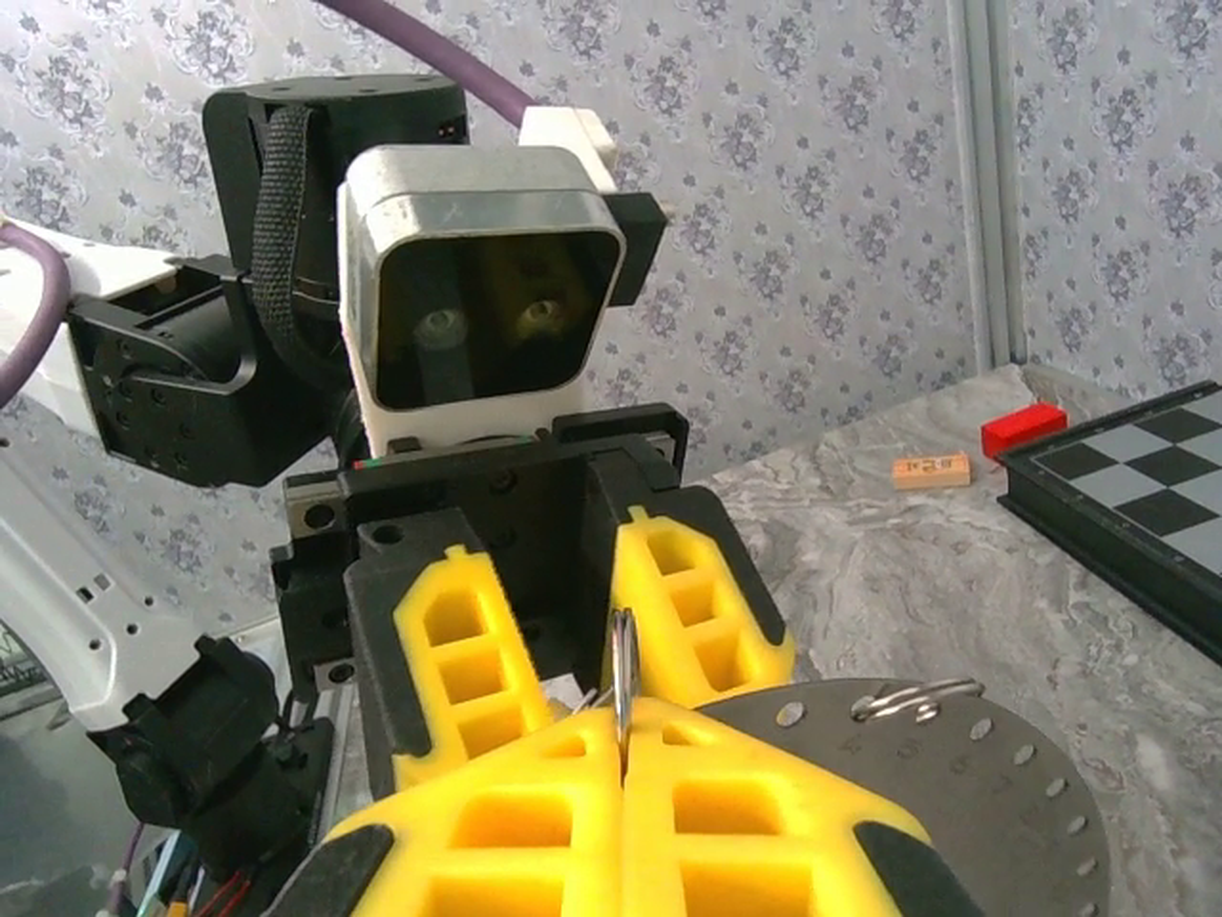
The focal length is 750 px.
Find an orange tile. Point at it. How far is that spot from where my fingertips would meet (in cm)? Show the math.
Where the fingertips would meet: at (621, 741), depth ≈ 9.3 cm
Orange tile: at (934, 469), depth ≈ 62.5 cm
Ahead = object depth - fingertip depth = 62.5 - 9.3 = 53.2 cm
Right of the fingertips ≈ 26.9 cm
Down from the fingertips ≈ -2.7 cm
Straight-line distance = sqrt(ahead^2 + right^2 + down^2) = sqrt(53.2^2 + 26.9^2 + (-2.7)^2) = 59.7 cm
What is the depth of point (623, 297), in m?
0.148
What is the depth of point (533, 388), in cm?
16.3
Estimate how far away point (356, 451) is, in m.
0.205
